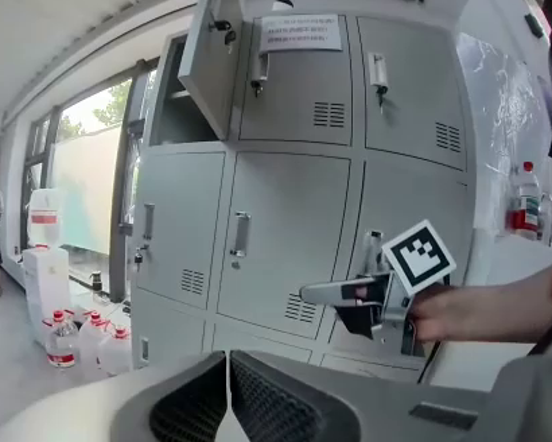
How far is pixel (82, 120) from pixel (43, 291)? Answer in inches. 78.2
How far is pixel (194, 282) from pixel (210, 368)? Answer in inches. 18.4
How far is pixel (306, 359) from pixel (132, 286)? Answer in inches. 22.3
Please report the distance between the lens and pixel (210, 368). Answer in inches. 3.0
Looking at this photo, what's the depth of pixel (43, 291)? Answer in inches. 30.6
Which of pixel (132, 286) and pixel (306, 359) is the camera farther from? pixel (132, 286)
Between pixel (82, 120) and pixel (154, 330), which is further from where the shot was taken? pixel (82, 120)
